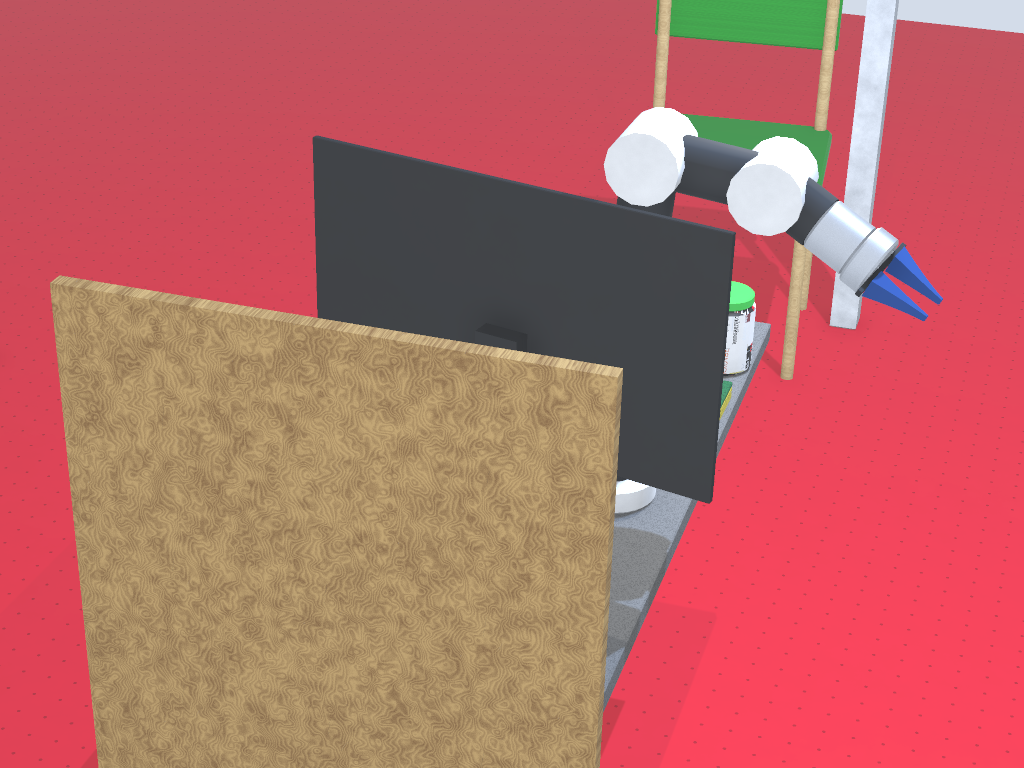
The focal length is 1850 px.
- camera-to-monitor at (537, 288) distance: 2.10 metres.
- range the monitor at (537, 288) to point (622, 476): 0.24 metres.
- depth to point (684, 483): 2.10 metres.
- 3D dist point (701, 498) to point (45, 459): 2.05 metres.
